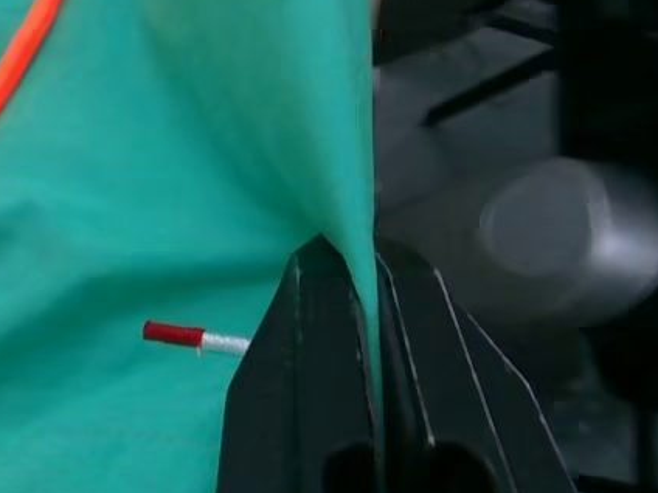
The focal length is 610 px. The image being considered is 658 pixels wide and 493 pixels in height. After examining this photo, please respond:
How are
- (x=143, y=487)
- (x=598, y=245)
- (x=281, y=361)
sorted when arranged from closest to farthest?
1. (x=281, y=361)
2. (x=143, y=487)
3. (x=598, y=245)

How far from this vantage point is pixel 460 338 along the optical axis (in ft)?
0.230

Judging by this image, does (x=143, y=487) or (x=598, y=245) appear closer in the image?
(x=143, y=487)

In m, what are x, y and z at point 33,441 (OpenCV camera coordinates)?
(-0.049, 0.032, 0.099)

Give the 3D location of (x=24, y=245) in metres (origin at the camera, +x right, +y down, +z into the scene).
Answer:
(-0.058, 0.000, 0.111)

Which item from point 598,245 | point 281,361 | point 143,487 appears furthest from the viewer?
point 598,245

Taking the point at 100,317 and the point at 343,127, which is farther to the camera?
the point at 100,317

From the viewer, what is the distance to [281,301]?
7.2 cm

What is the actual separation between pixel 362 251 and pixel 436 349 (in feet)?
0.050

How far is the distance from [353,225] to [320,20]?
0.087 feet

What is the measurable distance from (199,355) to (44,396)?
0.095 ft

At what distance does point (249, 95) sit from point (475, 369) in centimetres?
5.1

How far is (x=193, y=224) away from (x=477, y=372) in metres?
0.057

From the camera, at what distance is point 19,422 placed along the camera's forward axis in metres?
0.103

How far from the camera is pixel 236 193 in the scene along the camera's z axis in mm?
103

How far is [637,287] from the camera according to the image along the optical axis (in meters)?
0.311

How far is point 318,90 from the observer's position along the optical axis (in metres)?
0.076

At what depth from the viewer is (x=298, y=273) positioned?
0.244 feet

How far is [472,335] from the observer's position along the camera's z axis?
7.1 cm

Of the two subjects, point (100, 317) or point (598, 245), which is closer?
point (100, 317)

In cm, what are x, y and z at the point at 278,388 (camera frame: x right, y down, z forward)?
(-0.5, 1.5, 6.4)

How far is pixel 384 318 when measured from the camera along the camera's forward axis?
0.073m
